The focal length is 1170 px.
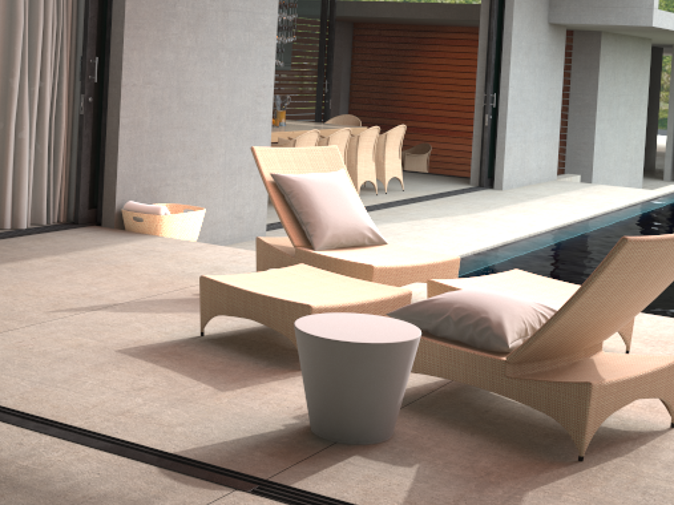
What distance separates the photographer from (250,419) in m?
4.59

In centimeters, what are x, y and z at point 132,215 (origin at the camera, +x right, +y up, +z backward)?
(-153, 27, -878)

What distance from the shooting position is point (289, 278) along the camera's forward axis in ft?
19.6

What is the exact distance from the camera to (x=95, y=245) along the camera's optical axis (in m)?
8.13

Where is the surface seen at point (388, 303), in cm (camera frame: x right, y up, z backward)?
(24, -23, -564)

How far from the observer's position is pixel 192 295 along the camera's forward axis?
6.71 m

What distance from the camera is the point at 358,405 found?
4.33m

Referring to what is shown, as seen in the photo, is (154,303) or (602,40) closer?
(154,303)

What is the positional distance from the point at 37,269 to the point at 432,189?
29.2ft

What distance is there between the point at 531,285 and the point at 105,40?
4.20m

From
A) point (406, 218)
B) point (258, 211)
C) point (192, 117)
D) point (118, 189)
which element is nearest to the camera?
point (118, 189)

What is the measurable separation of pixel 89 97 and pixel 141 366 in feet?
13.1

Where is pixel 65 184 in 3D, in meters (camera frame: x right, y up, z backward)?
(-2.07, 0.52, -8.87)

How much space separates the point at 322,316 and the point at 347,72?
697 inches

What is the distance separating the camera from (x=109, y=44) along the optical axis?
28.7 ft

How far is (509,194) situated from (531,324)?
1101 centimetres

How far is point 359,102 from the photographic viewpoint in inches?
867

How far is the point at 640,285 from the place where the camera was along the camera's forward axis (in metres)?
4.53

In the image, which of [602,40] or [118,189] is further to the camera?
[602,40]

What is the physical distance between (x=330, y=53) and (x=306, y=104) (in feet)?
2.91

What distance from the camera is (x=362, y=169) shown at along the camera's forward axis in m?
14.0

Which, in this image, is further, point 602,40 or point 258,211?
point 602,40

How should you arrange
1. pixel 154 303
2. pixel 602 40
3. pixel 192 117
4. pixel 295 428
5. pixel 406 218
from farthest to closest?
pixel 602 40
pixel 406 218
pixel 192 117
pixel 154 303
pixel 295 428
